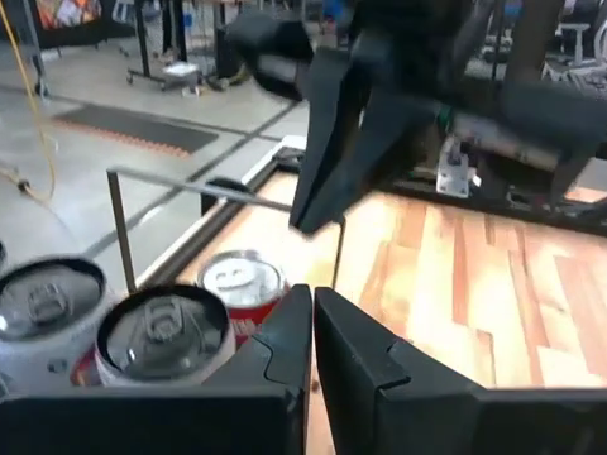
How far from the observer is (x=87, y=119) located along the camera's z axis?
10.853 feet

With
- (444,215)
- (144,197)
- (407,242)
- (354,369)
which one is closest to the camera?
(354,369)

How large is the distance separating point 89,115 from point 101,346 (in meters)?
3.83

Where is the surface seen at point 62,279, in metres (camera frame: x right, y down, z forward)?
(-0.114, 0.025, 0.186)

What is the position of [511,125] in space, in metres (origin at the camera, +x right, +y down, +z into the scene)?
(0.081, -0.040, 0.166)

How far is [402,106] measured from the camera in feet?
0.61

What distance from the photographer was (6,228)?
1978 millimetres

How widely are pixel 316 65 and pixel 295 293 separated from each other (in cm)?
14.4

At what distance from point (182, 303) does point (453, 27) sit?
169 millimetres

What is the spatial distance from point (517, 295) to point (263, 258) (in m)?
0.39

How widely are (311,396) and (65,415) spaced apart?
1.203 feet

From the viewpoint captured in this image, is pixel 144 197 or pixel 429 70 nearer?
pixel 429 70

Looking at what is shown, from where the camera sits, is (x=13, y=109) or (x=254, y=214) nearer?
(x=254, y=214)

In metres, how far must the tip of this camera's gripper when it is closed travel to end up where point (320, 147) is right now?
0.11

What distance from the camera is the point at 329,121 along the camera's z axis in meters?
0.20

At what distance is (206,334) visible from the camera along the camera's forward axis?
0.17m

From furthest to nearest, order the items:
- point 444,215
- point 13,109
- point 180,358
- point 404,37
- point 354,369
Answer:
point 13,109, point 444,215, point 404,37, point 180,358, point 354,369

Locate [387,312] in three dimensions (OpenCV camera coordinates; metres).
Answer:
(0.094, 0.097, 0.471)

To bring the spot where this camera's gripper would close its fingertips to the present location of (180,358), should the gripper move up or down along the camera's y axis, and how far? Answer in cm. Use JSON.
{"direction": "down", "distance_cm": 3.0}

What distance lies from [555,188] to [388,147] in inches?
2.92

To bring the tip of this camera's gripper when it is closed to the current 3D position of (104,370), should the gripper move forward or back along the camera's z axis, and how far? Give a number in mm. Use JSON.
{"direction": "forward", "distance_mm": 36}

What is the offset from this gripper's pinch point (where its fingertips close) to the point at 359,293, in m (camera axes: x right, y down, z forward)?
(0.064, 0.059, 0.385)

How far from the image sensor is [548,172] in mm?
185

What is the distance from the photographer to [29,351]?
0.496ft

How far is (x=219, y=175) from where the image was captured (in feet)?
8.68

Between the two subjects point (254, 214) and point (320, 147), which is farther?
point (254, 214)

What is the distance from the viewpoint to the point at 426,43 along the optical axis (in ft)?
0.60
